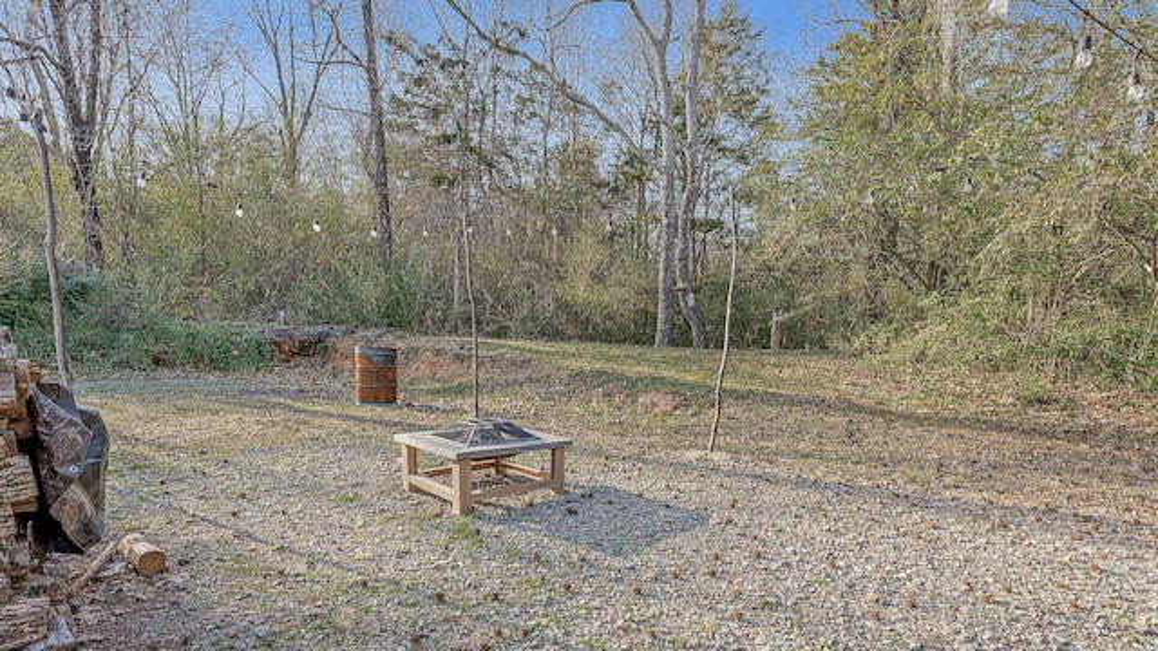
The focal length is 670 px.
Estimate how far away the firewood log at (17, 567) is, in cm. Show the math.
Opposite edges: (15, 541), (15, 587)
True span ≈ 16.6 cm
Apparent span = 587 - 541 = 46 px
Distance = focal length * true span / apparent span = 670 * 16.6 / 46 = 241.8 cm
